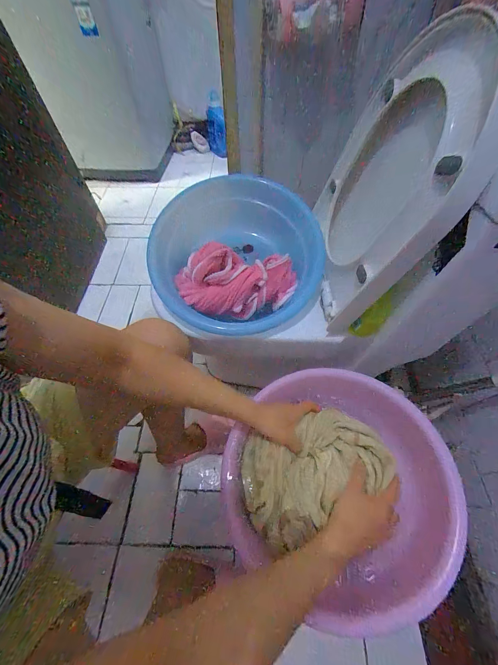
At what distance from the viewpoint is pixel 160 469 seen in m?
0.752

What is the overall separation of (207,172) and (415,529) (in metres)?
0.735

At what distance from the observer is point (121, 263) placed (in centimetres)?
53.8

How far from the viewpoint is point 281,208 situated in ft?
1.981

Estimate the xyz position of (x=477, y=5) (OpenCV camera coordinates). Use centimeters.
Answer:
(20.9, -29.8, 24.3)

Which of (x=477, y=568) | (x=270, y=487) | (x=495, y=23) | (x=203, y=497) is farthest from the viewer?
(x=203, y=497)

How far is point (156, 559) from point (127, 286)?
653 mm

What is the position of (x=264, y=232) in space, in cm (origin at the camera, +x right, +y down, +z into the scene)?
(3.7, -25.0, 66.3)

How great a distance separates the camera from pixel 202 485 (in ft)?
2.423

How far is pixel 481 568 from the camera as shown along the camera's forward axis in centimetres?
47.0

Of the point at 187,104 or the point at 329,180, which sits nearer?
the point at 187,104

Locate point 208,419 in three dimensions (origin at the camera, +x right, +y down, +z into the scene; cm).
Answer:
(-11.9, 25.6, 78.1)

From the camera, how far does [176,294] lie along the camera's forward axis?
0.575 m

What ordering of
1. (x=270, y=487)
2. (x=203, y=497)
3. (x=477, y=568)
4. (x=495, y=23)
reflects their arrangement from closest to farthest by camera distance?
1. (x=495, y=23)
2. (x=270, y=487)
3. (x=477, y=568)
4. (x=203, y=497)

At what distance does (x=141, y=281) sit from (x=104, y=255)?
0.084 metres

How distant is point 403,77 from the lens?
348mm

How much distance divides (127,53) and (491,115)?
1.719 ft

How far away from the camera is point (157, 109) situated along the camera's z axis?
45.3 cm

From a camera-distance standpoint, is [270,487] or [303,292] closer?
[270,487]

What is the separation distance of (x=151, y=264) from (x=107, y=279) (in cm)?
9.5

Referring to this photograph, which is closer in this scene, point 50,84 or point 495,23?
point 495,23

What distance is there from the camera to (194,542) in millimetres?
672

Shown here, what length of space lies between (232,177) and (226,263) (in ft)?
0.625
